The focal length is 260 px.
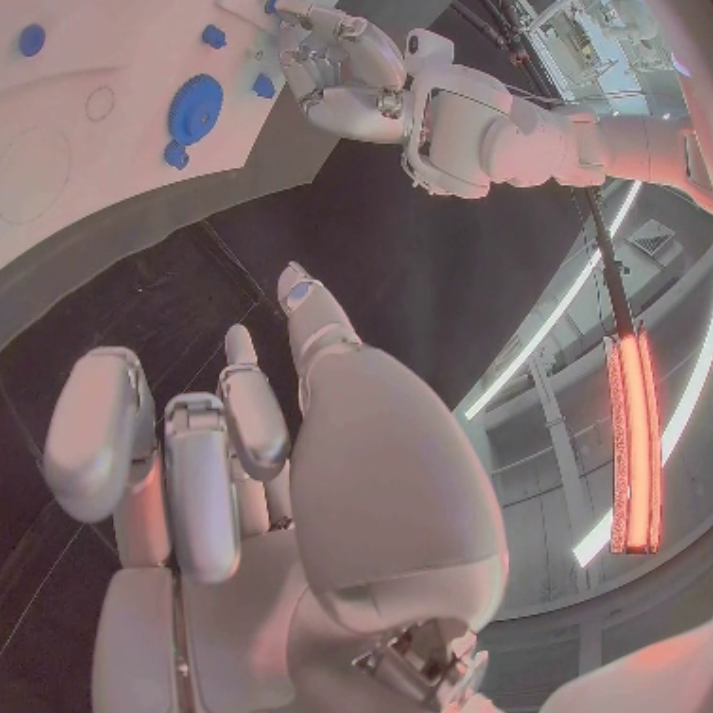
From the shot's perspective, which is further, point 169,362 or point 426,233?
point 426,233

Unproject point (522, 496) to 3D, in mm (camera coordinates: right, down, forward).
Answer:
(1884, 1177, 2369)

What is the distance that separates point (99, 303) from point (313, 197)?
0.780 metres

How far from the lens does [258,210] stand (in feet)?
2.725

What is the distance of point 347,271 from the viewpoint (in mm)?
989

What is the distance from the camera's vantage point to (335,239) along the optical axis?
939 mm

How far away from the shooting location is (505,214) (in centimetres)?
96.7

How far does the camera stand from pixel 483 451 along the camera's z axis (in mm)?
2569

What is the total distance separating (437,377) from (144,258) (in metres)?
1.263

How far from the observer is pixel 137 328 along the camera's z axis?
22.98 inches

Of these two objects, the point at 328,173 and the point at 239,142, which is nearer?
the point at 239,142

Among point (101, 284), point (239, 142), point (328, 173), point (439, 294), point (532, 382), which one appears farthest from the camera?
point (532, 382)

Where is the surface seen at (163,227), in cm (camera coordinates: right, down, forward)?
(-25.3, -14.7, 26.4)

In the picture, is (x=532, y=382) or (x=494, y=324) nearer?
(x=494, y=324)

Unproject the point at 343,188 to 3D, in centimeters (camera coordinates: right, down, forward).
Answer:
(-3.4, -49.5, 86.8)

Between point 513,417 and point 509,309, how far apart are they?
6.893 ft

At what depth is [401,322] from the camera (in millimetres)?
1094

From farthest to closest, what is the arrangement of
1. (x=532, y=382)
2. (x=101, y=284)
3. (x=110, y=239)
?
(x=532, y=382)
(x=101, y=284)
(x=110, y=239)

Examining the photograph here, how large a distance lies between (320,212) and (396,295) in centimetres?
40.1

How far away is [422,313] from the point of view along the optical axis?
109.0 cm

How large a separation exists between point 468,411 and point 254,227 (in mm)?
2150

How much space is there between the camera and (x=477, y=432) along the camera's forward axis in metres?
2.552

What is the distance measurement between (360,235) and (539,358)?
2474 millimetres
